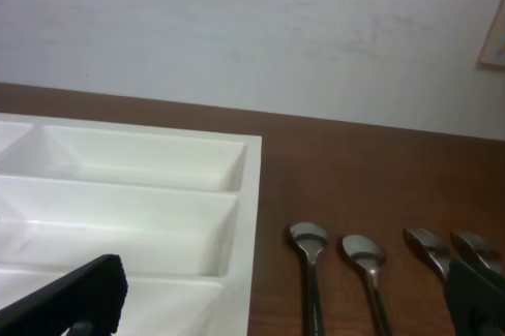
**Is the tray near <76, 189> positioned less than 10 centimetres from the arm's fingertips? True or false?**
False

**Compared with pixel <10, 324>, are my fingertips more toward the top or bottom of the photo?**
Top

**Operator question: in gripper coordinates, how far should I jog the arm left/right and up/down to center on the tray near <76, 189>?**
19.5 centimetres to the left, then 9.4 centimetres down

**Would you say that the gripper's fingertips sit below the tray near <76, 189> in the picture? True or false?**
True

